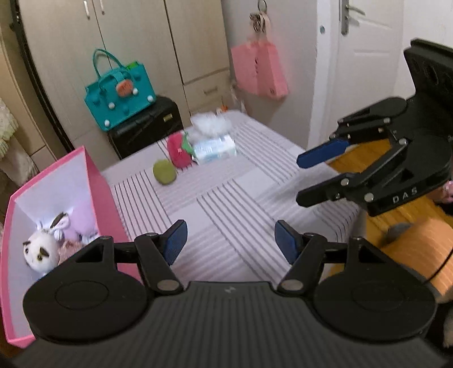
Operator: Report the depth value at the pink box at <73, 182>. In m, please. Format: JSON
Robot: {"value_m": 0.320}
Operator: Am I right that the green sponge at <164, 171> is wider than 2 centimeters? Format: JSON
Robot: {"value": true}
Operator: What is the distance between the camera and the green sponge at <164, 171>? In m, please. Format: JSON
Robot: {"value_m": 0.358}
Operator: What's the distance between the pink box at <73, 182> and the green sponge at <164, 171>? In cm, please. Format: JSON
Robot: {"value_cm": 18.6}
